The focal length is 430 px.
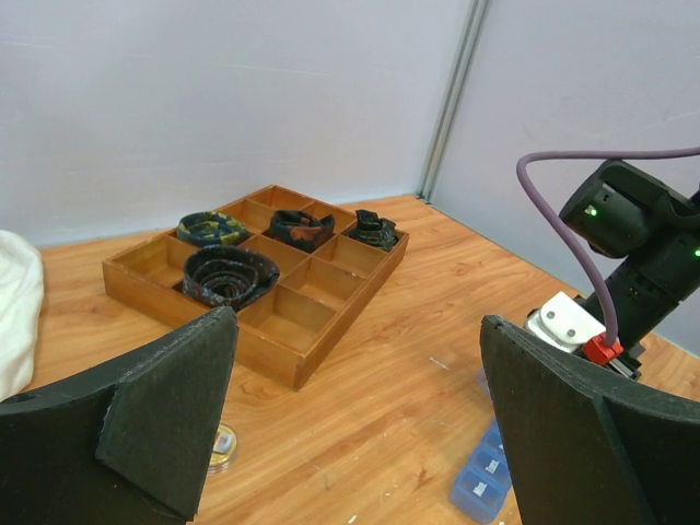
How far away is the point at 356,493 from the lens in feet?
1.145

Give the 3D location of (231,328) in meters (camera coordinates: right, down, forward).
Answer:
(-0.042, 0.021, 0.143)

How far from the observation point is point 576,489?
0.083 metres

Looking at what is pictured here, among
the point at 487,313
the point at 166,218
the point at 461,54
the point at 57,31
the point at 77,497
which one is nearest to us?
the point at 77,497

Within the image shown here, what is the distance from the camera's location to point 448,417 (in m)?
0.439

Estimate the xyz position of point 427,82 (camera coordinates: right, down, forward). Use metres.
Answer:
(0.147, -0.384, 0.889)

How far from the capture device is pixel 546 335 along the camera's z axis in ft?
1.105

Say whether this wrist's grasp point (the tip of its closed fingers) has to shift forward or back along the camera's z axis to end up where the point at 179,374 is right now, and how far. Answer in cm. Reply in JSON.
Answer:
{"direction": "back", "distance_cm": 4.5}

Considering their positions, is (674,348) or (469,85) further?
(469,85)

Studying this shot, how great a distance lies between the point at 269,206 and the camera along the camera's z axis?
0.736 m

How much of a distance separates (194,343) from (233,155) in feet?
2.078

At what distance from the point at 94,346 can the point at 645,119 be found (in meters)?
0.853

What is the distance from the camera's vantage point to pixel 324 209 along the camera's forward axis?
72.3cm

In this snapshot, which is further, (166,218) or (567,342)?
(166,218)

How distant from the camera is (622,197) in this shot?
1.156 ft

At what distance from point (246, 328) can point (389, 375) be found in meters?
0.166

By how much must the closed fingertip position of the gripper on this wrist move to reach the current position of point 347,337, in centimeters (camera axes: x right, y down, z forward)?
(-1.1, 6.7, 36.8)

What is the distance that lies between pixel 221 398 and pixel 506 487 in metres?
0.311

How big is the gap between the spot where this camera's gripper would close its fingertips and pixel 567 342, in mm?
241

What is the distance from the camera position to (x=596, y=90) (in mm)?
742

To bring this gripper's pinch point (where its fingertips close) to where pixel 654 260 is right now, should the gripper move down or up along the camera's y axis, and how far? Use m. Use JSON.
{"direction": "up", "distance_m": 0.023}

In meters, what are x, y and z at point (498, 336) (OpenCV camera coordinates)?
(0.044, 0.022, 0.132)

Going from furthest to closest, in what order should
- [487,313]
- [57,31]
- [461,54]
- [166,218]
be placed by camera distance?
[461,54] > [166,218] > [487,313] > [57,31]

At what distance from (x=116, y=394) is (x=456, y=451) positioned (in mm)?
386

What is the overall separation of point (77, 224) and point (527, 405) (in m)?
0.656

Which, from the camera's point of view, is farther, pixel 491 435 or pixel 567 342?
pixel 491 435

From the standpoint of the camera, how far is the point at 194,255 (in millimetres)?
465
